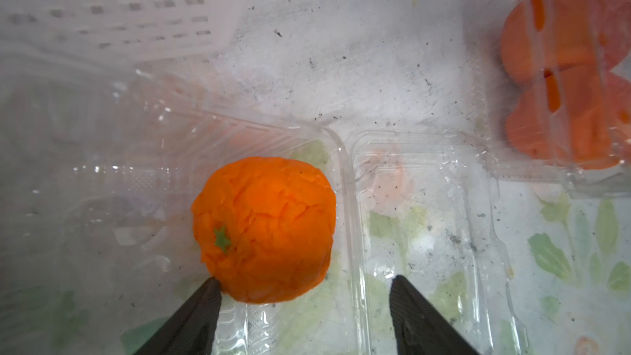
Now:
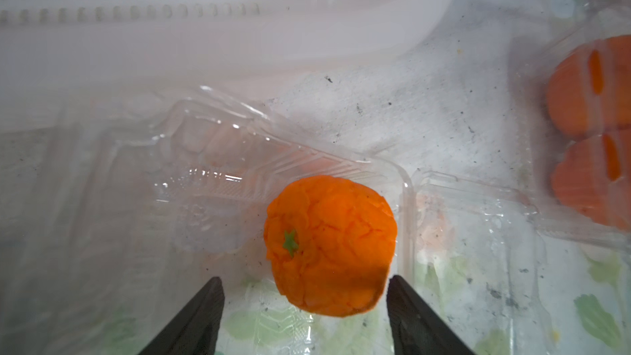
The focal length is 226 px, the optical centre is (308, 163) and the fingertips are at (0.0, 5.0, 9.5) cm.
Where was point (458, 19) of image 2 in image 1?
out of view
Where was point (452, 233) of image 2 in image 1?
[411, 183]
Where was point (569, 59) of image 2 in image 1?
[516, 6]
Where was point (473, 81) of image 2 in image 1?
[428, 34]
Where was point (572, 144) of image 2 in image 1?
[523, 93]
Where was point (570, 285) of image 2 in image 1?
[524, 226]
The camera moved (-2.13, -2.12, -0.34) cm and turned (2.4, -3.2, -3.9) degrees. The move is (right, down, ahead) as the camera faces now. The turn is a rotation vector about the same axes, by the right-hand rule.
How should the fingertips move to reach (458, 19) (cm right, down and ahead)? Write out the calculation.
Match in image 1: out of view, so can't triangulate
Depth ≈ 19.8 cm
Right of the camera ≈ 13.2 cm
Down from the camera ≈ -11.8 cm
From the fingertips = (right, down, depth) - fingertips = (13.2, -11.8, 19.8) - (0.0, 5.0, 9.5) = (13.2, -16.8, 10.3) cm
Between the fingers? no
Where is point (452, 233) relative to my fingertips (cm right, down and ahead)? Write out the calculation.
Match in image 1: (411, 183)
Lens distortion: small, but non-square pixels can throw off triangulation
Depth ≈ 16.6 cm
Right of the camera ≈ 10.6 cm
Down from the camera ≈ 4.8 cm
From the fingertips = (right, down, depth) - fingertips = (10.6, 4.8, 16.6) - (0.0, 5.0, 9.5) = (10.6, -0.2, 7.1) cm
Between the fingers? no
